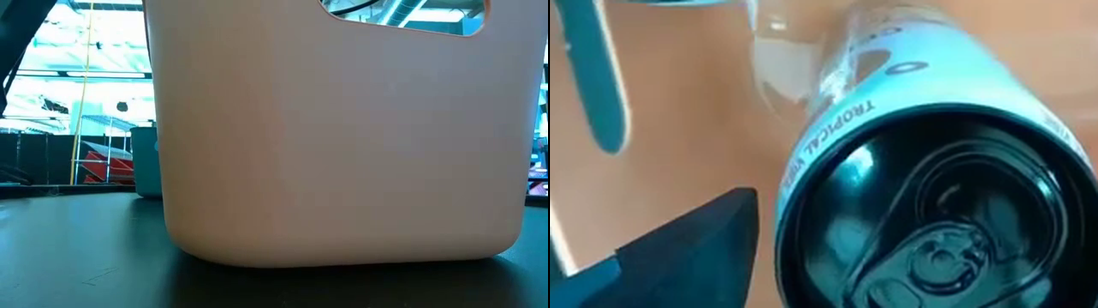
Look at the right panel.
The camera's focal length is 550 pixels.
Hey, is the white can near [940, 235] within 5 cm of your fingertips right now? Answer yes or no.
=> Yes
